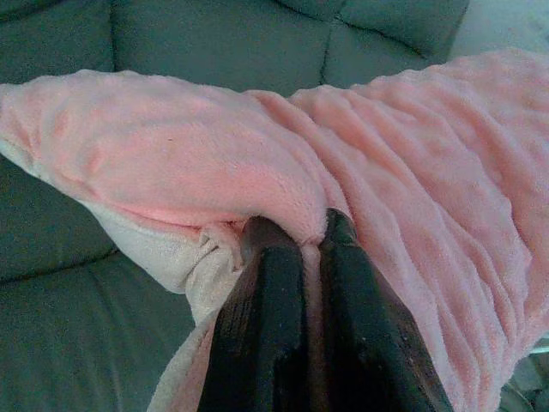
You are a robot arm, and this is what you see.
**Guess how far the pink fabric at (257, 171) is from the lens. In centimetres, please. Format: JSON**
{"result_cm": 9.5}

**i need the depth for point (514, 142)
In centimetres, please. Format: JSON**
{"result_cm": 16.1}

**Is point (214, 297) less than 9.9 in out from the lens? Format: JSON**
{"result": true}

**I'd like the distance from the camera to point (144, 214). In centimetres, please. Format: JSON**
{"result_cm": 11.9}

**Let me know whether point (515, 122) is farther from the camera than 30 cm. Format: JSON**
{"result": false}

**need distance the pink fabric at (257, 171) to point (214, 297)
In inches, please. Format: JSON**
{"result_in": 1.6}

